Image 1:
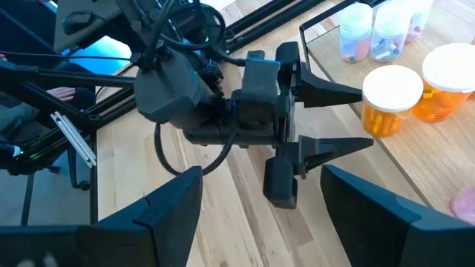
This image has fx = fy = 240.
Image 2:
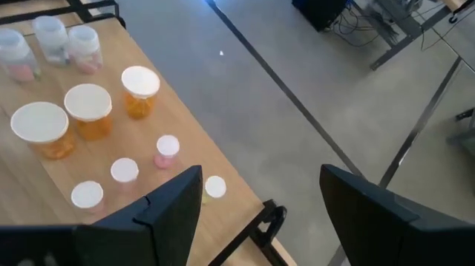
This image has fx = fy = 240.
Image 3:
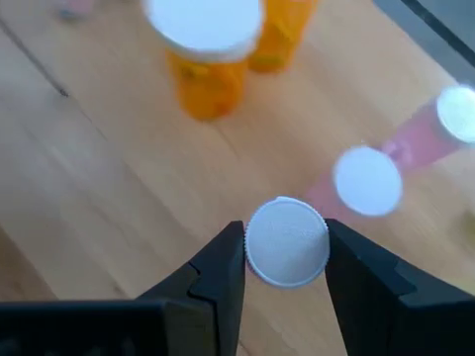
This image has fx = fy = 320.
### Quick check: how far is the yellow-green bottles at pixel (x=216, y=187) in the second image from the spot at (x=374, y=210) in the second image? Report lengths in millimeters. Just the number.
232

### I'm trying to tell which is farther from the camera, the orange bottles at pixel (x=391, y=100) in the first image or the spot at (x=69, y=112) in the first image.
spot at (x=69, y=112) in the first image

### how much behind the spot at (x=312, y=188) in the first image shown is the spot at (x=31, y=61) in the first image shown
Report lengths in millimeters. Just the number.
131

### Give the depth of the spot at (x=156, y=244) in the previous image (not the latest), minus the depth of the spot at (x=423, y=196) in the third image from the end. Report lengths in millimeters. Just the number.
-160

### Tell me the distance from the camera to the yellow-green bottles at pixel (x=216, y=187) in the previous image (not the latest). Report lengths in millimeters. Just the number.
287

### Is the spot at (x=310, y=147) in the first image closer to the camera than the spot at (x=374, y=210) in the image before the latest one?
Nope

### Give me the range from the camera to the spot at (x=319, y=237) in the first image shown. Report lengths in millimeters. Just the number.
361

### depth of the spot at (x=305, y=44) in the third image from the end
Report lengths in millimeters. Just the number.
343

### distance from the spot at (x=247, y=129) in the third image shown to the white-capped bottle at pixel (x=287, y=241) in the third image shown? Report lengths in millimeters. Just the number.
101

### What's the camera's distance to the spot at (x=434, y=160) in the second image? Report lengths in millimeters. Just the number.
2371

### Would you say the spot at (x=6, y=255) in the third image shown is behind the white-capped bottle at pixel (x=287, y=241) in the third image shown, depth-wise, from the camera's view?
Yep

